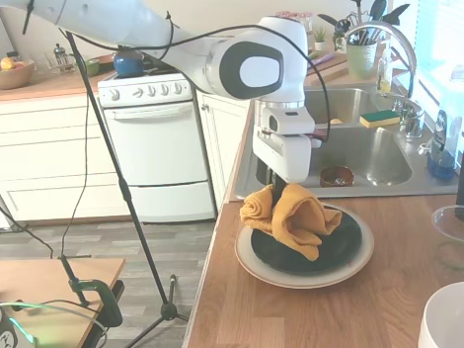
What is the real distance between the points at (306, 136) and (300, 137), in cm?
1.1
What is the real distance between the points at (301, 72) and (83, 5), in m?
0.341
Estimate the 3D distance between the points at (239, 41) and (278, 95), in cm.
11.2
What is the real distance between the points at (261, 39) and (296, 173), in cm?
21.7
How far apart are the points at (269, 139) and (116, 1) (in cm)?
34.8
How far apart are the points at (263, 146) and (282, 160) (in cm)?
10.5
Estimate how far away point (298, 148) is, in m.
0.629
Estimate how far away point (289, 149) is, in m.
0.625
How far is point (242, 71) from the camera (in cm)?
57.7
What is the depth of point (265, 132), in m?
0.693
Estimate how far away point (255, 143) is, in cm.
79.5
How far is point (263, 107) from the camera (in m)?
0.663
